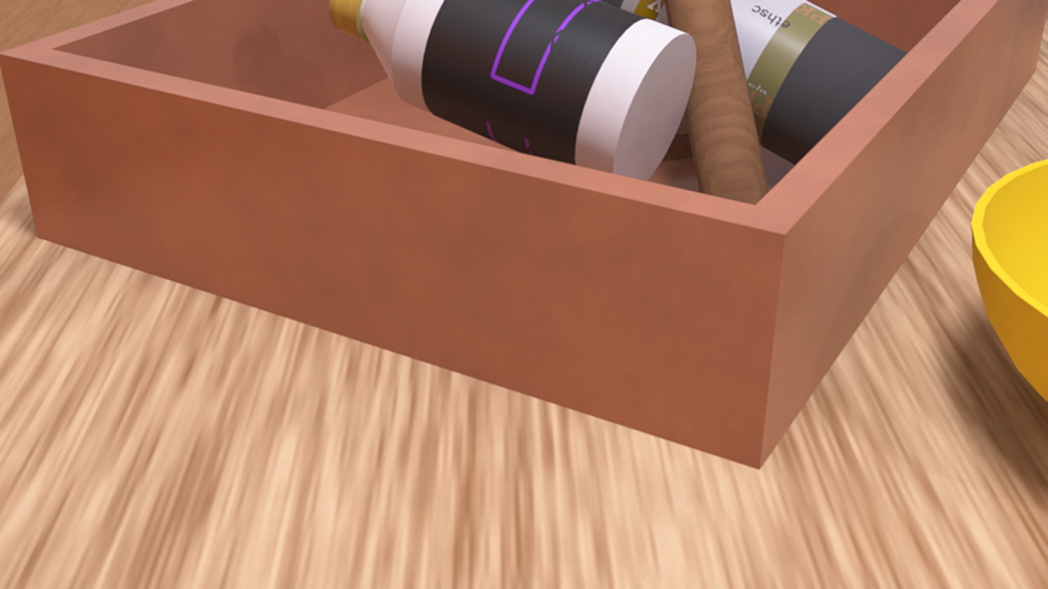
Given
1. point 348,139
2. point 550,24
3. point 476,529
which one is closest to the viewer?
point 476,529

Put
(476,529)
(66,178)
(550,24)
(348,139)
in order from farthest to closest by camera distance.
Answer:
(66,178) → (550,24) → (348,139) → (476,529)

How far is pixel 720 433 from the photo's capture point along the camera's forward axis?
14.07 inches

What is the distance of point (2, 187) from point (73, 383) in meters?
2.163

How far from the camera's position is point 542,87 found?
16.76 inches

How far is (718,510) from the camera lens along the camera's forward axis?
1.116ft

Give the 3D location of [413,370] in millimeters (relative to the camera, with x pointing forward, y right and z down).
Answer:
(403, -36, 25)

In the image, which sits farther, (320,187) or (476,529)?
(320,187)

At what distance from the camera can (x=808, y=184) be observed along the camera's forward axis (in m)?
0.347

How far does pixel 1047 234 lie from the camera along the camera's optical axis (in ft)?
1.347

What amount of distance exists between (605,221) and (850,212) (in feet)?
0.266

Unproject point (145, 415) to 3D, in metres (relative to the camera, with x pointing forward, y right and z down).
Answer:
(0.381, -0.116, 0.037)

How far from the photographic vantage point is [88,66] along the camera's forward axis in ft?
1.441

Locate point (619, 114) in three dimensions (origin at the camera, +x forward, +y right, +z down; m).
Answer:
(0.415, 0.032, -0.060)

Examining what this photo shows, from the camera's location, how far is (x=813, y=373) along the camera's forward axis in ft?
1.261

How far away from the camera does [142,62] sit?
0.497 m

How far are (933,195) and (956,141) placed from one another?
0.031m

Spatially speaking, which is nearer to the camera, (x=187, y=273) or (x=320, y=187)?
(x=320, y=187)

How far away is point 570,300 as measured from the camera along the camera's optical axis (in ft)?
1.197

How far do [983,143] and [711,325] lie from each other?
0.283 metres

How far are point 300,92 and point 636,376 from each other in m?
0.288

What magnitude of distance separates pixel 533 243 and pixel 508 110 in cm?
8.8
